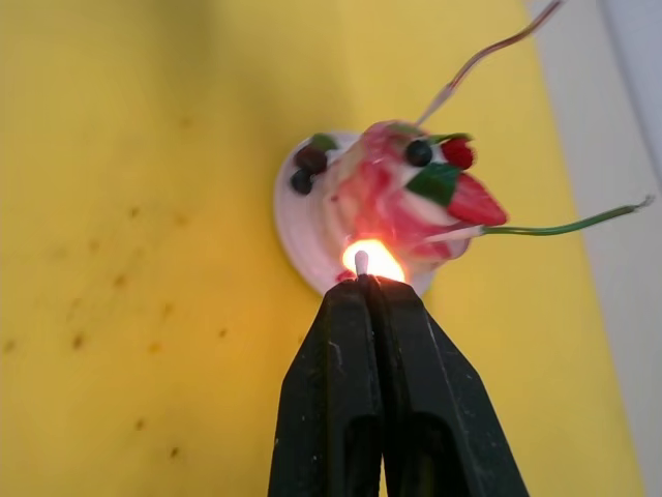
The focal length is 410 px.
The surface at [423, 317] sits 3 inches from the camera.
The surface at [280, 279] appears at a camera distance of 9 inches.
A straight line from the surface at [423, 317] to the surface at [175, 229] would be 6 inches long.
The distance of the surface at [122, 258] from the surface at [280, 279] is about 3 inches.
Of the surface at [175, 229] and the surface at [377, 376], the camera is closer to the surface at [377, 376].
The nearer to the camera, of the surface at [369, 378] and the surface at [160, 195], is the surface at [369, 378].
